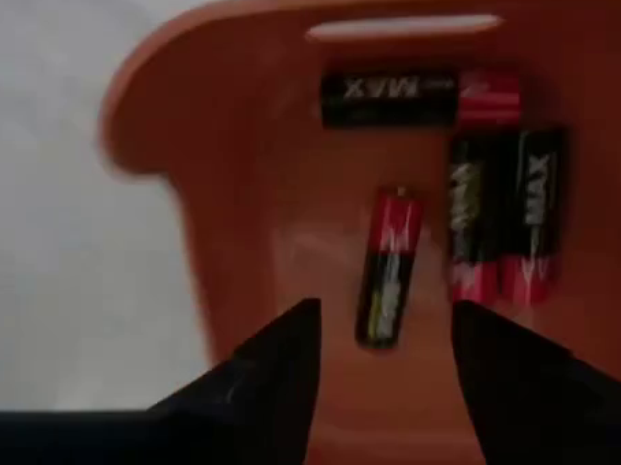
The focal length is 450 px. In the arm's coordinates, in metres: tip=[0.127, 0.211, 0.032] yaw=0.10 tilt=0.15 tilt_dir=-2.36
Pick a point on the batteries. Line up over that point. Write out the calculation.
Batteries: pixel (480, 167)
Spot straight below the gripper: (392, 274)
Offset right in the image ~ 0.020 m
Offset up in the image ~ 0.031 m
Image right, in the arm's axes = (cos(yaw), sin(yaw)) = (cos(0.10), sin(0.10)) = (0.995, 0.100)
Image up, in the arm's axes = (-sin(yaw), cos(yaw)) = (-0.100, 0.995)
Move = offset right * image right + offset up * image up = 0.020 * (0.995, 0.100) + 0.031 * (-0.100, 0.995) = (0.017, 0.033) m
Target = tip + move = (0.127, 0.211) + (0.017, 0.033) = (0.144, 0.244) m
Length of the move = sqrt(0.017**2 + 0.033**2) = 0.037 m
Lined up already (within 0.02 m)? 0.037 >= 0.02, so no
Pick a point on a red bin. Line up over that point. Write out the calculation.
Red bin: pixel (249, 181)
Spot straight below the gripper: (392, 274)
Offset right in the image ~ -0.041 m
Offset up in the image ~ 0.024 m
Image right, in the arm's axes = (cos(yaw), sin(yaw)) = (cos(0.10), sin(0.10)) = (0.995, 0.100)
Image up, in the arm's axes = (-sin(yaw), cos(yaw)) = (-0.100, 0.995)
Move = offset right * image right + offset up * image up = -0.041 * (0.995, 0.100) + 0.024 * (-0.100, 0.995) = (-0.043, 0.020) m
Target = tip + move = (0.127, 0.211) + (-0.043, 0.020) = (0.084, 0.231) m
Length of the move = sqrt((-0.043)**2 + 0.020**2) = 0.047 m
Lined up already (within 0.02 m)? 0.047 >= 0.02, so no
